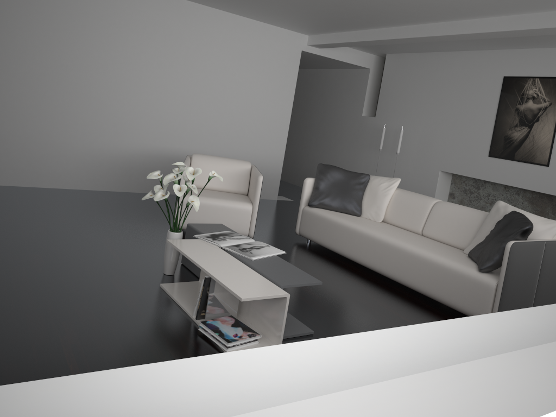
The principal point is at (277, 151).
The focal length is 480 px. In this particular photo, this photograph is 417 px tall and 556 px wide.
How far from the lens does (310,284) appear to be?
2725 millimetres

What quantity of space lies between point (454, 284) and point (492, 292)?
0.93 ft

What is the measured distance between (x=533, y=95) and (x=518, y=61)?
1.55 feet

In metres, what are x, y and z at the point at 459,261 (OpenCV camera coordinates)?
(1.34, 0.82, 3.54)

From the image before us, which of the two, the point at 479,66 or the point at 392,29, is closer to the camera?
the point at 392,29

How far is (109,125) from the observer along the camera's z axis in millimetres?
5754

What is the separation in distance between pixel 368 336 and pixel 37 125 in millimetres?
5386

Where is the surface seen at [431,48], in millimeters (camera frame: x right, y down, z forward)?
(2102, -1407, 6527)

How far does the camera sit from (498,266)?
3.31m

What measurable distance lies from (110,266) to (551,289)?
3.22 metres

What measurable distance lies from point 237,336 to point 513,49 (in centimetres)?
501

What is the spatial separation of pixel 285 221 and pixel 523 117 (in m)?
3.05

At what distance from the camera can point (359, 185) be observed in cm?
488

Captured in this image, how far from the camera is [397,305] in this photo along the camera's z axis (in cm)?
351

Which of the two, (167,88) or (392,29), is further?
(167,88)

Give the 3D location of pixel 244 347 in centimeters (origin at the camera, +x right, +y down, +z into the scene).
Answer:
(-17, 101, 246)

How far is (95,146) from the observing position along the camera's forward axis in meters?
5.70

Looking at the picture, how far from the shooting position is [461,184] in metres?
6.52

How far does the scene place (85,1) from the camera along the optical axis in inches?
213

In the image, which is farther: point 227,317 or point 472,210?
point 472,210

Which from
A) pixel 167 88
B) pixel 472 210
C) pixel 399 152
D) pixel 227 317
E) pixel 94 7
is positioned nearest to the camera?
pixel 227 317

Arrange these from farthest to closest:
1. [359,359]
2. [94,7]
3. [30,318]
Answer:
[94,7] → [30,318] → [359,359]

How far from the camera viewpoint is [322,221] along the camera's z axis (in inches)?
182
